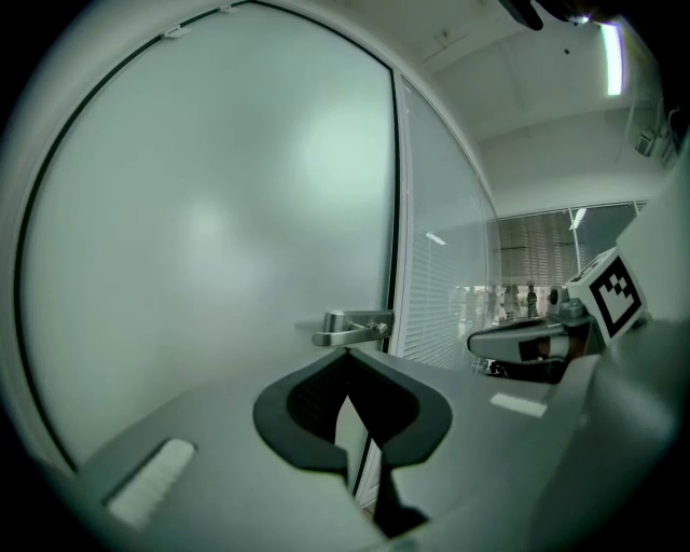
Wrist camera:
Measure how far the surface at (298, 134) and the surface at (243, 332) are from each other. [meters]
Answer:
0.40 meters.
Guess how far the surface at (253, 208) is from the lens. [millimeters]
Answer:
236 millimeters.
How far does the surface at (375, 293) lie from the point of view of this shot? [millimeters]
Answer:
379 millimeters.
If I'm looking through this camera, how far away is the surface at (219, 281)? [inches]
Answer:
8 inches.
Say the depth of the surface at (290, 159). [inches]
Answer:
11 inches.
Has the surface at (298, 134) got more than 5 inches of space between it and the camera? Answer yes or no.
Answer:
Yes.
